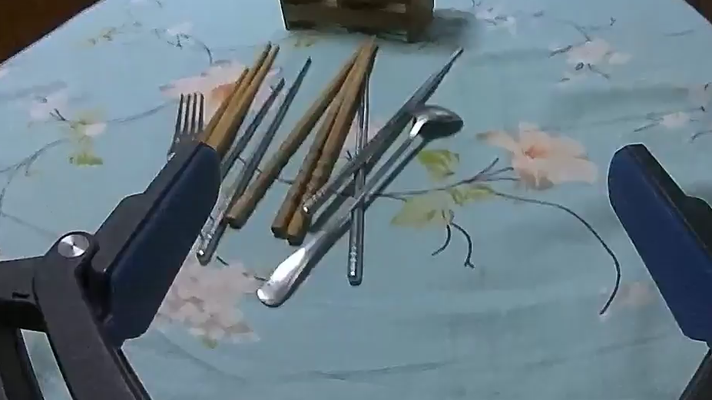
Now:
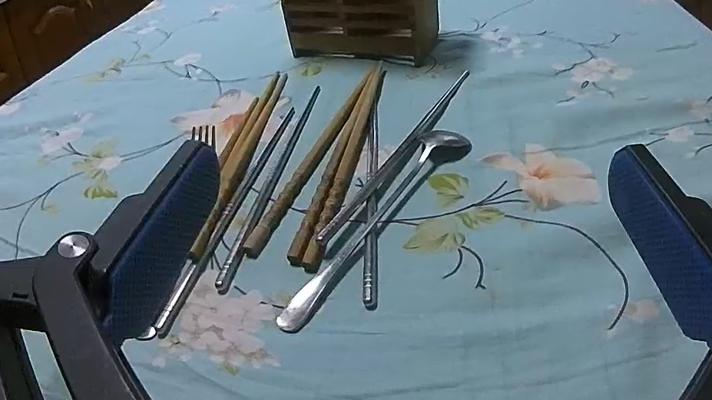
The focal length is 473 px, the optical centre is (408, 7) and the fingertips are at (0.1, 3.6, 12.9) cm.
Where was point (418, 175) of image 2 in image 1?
[408, 149]
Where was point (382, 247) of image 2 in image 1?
[369, 221]
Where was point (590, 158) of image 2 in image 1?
[584, 138]
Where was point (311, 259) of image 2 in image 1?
[295, 231]
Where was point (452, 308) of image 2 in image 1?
[439, 286]
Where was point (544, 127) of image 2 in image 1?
[538, 106]
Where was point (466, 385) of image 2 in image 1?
[452, 367]
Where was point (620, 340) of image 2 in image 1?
[613, 324]
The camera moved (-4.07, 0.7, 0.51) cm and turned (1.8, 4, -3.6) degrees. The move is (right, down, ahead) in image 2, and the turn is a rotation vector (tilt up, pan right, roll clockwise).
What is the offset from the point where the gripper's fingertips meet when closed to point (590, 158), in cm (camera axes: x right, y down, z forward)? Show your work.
Match in image 1: (584, 138)
Lens distortion: too large to triangulate
Estimated depth ≈ 25.6 cm
Right of the camera ≈ 10.8 cm
Down from the camera ≈ 9.0 cm
From the fingertips = (right, down, depth) - fingertips = (10.8, 9.0, 25.6) - (0.1, 3.6, 12.9) = (10.7, 5.4, 12.7) cm
Between the fingers? no
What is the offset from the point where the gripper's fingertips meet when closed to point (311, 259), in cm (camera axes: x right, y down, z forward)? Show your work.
Match in image 1: (295, 231)
Lens distortion: too large to triangulate
Estimated depth ≈ 20.1 cm
Right of the camera ≈ -4.7 cm
Down from the camera ≈ 12.1 cm
From the fingertips = (right, down, depth) - fingertips = (-4.7, 12.1, 20.1) - (0.1, 3.6, 12.9) = (-4.8, 8.5, 7.2) cm
Between the fingers? no
